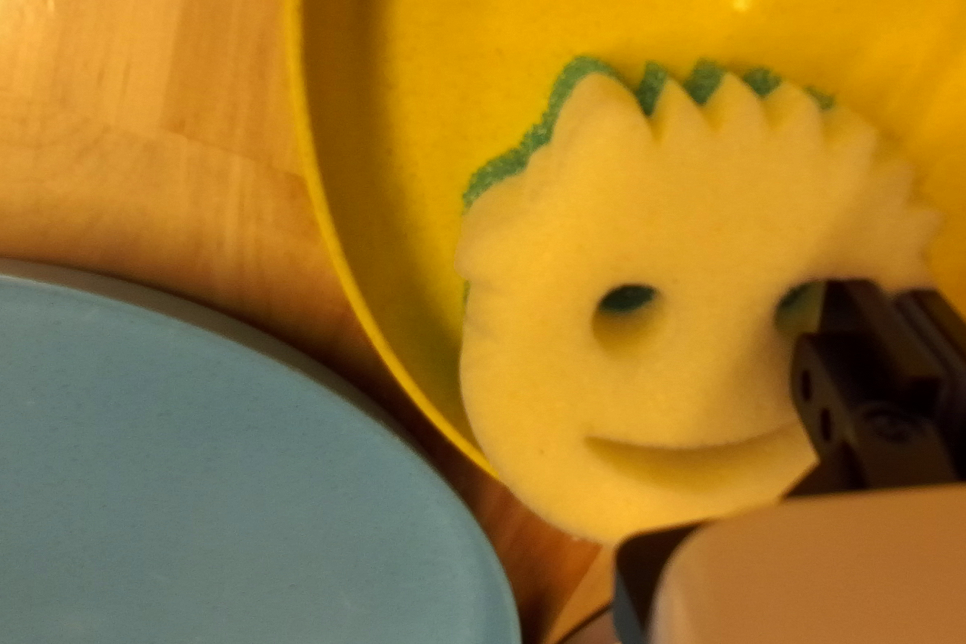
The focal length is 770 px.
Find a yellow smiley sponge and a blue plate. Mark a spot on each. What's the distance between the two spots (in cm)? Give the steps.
Yellow smiley sponge: pixel (708, 190), depth ~ 13.9 cm
Blue plate: pixel (188, 562), depth ~ 21.3 cm
Offset across the image ~ 15.8 cm
Depth offset = 21.3 - 13.9 = 7.4 cm
Straight-line distance = sqrt(offset across the image**2 + depth offset**2) = sqrt(15.8**2 + 7.4**2) = 17.4 cm
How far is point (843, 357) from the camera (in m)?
0.136
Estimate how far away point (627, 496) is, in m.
0.163
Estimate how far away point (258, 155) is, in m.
0.160
